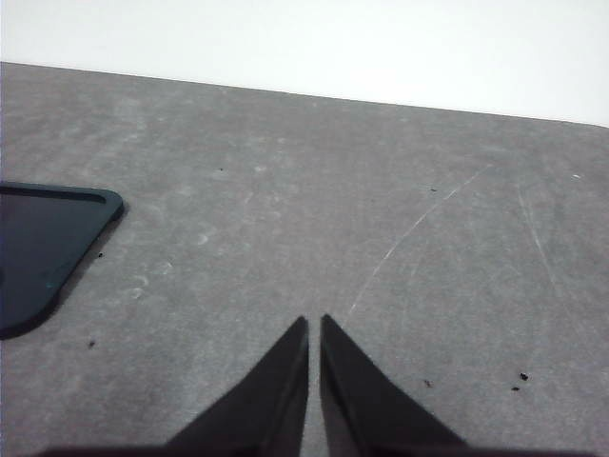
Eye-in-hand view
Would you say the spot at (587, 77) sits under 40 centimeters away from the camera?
Nope
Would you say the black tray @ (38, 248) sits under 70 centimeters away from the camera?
Yep
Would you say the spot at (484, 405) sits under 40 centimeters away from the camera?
Yep
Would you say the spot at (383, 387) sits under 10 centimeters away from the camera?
Yep
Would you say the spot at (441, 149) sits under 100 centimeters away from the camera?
Yep
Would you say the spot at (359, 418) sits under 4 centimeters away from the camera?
Nope
